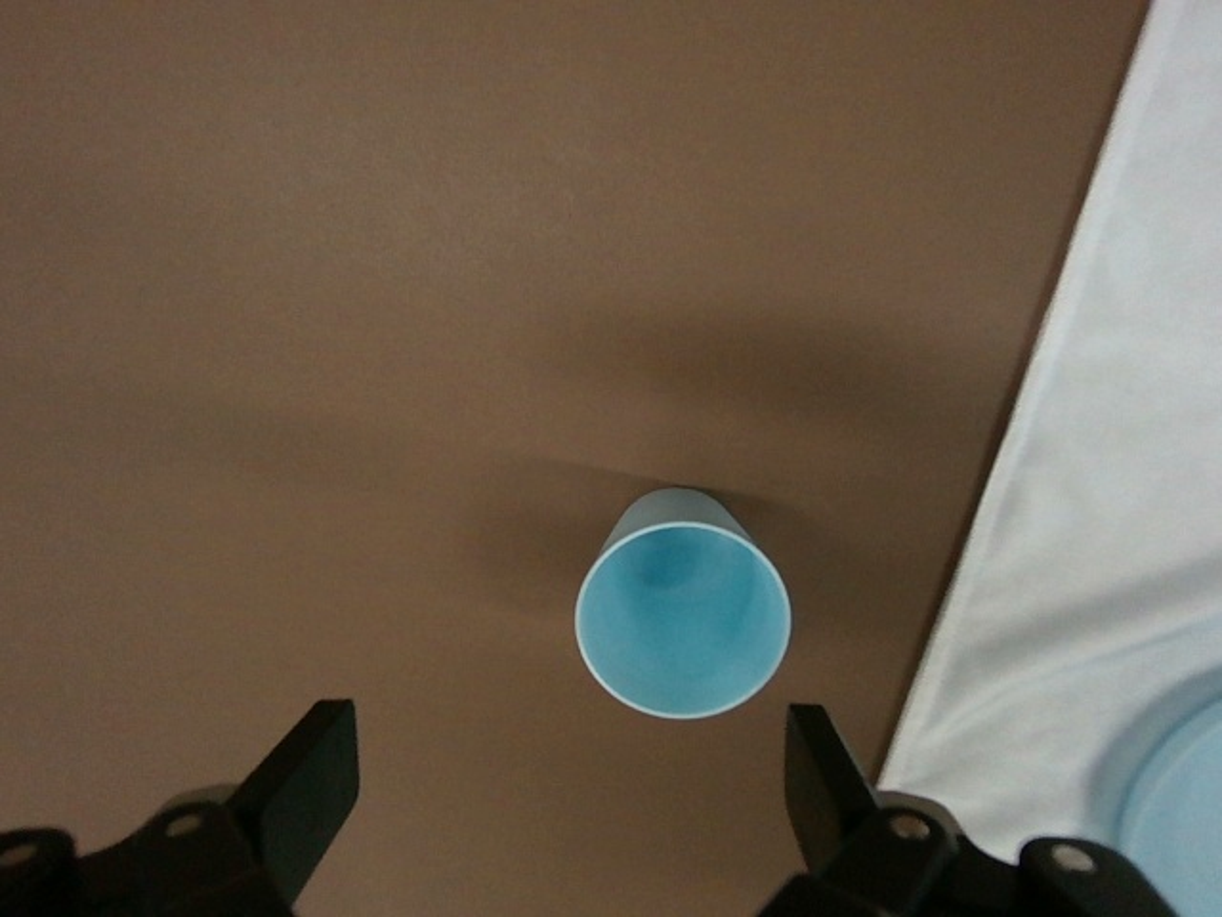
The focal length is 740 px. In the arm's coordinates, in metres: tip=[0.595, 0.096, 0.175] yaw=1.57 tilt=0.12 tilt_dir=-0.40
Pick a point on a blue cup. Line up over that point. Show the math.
Blue cup: at (680, 602)
Where the gripper would land: (613, 522)
Error right in the picture ≈ 0.030 m
Error up in the picture ≈ -0.035 m
Picture right, in the arm's axes = (cos(yaw), sin(yaw)) = (cos(1.57), sin(1.57)) = (0.001, 1.000)
Picture up, in the arm's axes = (-sin(yaw), cos(yaw)) = (-1.000, 0.001)
Move = error right · picture right + error up · picture up = 0.030 · (0.001, 1.000) + (-0.035) · (-1.000, 0.001) = (0.035, 0.030) m
Target = tip + move = (0.595, 0.096) + (0.035, 0.030) = (0.630, 0.126) m
Distance to move = √(0.035² + 0.030²) = 0.046 m
Lined up to begin with (within 0.02 m)? 0.046 ≥ 0.02, so no
